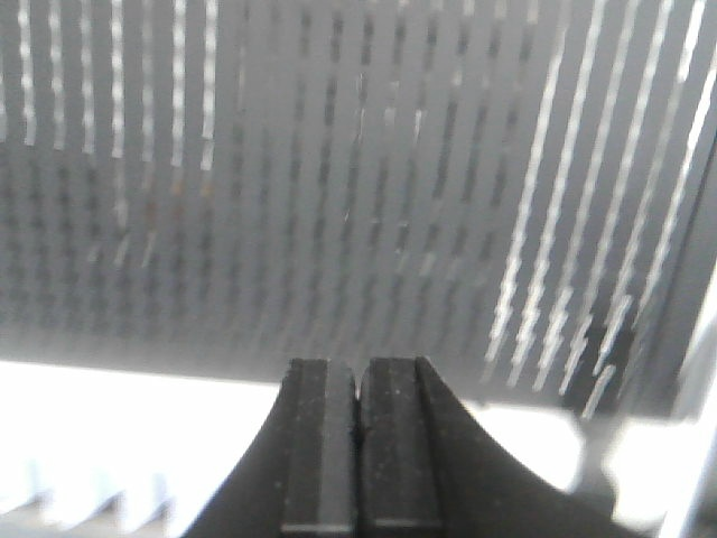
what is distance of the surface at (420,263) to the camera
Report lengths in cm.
32 centimetres
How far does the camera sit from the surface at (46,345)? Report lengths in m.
0.35 metres
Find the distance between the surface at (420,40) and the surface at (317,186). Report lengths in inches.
4 inches
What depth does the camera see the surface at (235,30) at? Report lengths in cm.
29 centimetres
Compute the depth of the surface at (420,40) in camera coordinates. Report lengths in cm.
28 centimetres
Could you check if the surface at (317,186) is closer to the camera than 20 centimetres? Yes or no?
no
